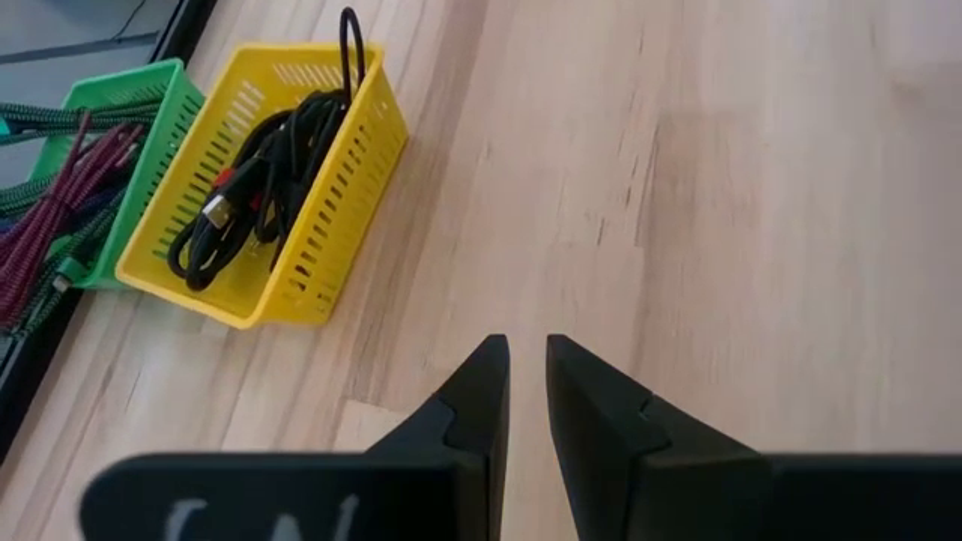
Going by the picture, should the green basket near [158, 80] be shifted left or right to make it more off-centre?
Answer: Left.
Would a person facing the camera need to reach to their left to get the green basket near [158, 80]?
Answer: No.
